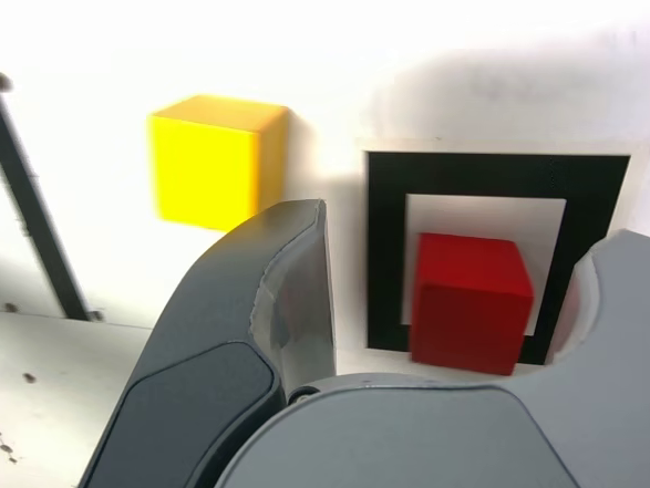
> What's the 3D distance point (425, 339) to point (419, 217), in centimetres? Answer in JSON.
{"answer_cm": 5.2}
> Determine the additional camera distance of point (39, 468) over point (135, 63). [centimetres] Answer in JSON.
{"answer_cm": 19.8}
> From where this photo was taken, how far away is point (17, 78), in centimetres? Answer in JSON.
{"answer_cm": 19.3}
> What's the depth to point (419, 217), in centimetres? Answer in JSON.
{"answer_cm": 18.7}
